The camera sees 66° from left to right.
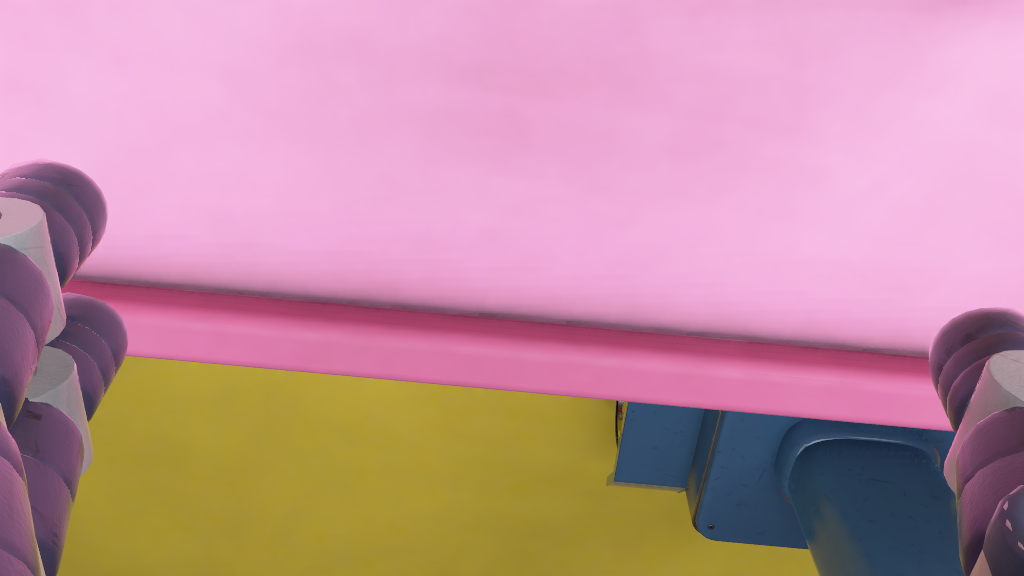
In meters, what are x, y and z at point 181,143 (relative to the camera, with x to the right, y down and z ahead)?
(-0.106, -0.046, 0.252)

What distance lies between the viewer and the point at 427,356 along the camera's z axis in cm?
26.4

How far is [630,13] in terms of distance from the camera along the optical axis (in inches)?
8.88

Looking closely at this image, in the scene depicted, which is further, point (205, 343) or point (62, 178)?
point (205, 343)

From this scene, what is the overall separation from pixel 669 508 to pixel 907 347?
3.755 ft

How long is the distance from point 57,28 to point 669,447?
0.906 m

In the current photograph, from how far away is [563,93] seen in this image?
23.8 cm

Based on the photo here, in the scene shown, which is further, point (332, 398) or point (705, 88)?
point (332, 398)

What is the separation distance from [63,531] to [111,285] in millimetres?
200

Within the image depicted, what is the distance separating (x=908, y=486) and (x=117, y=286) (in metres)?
0.798

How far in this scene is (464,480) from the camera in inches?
52.98

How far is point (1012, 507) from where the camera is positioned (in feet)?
0.259

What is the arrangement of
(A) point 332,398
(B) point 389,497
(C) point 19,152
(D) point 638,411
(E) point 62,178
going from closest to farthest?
(E) point 62,178 → (C) point 19,152 → (D) point 638,411 → (A) point 332,398 → (B) point 389,497

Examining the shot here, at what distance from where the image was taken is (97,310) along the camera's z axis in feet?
0.420

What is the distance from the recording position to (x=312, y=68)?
0.780ft

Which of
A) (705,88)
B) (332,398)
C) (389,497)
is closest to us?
(705,88)

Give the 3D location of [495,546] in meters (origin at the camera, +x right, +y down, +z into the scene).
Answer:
(-0.030, 0.467, 1.421)

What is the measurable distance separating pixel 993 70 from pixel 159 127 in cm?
25.3

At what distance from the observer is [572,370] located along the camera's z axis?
26.4 centimetres

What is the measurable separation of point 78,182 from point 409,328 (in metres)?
0.153

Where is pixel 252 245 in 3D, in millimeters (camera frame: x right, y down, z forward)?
(-89, -15, 269)

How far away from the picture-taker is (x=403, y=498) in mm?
1373
